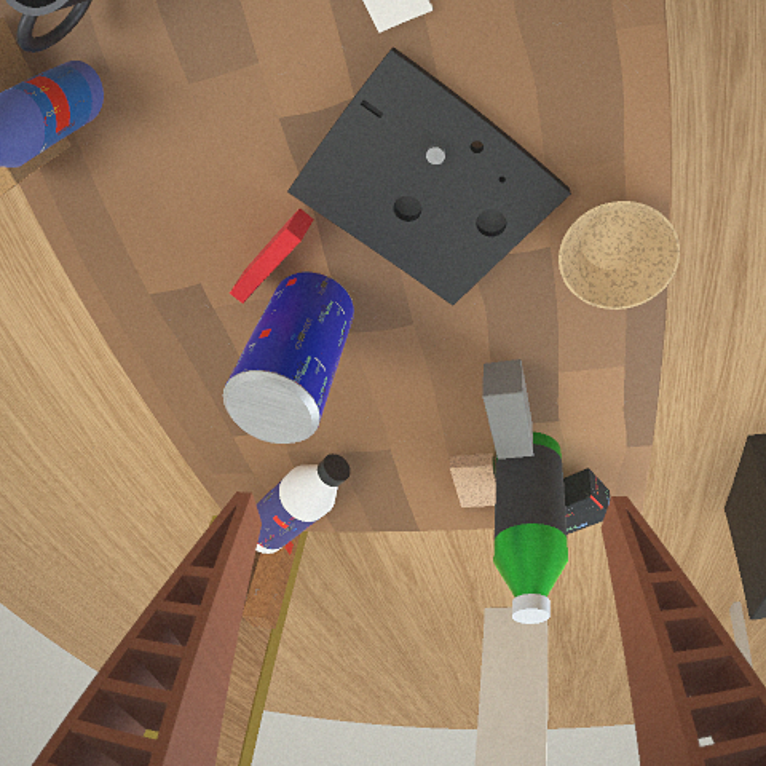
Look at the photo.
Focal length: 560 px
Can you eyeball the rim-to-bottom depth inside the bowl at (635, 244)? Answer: 2.5 cm.
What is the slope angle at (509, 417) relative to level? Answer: 0°.
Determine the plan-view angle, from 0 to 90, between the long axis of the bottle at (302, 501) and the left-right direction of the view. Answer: 55°.
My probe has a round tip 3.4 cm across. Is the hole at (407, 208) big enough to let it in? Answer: No.
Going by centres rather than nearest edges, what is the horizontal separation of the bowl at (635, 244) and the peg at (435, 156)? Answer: 13.8 cm.
